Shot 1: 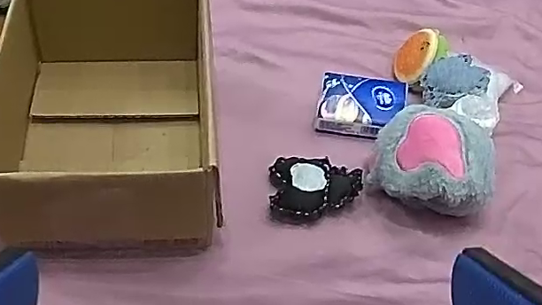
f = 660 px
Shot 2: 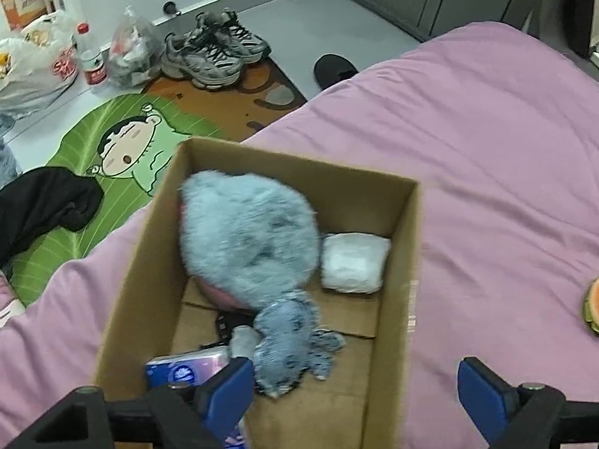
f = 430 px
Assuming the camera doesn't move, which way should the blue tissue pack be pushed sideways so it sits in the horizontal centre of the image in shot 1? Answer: left
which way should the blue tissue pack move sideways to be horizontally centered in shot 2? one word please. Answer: right
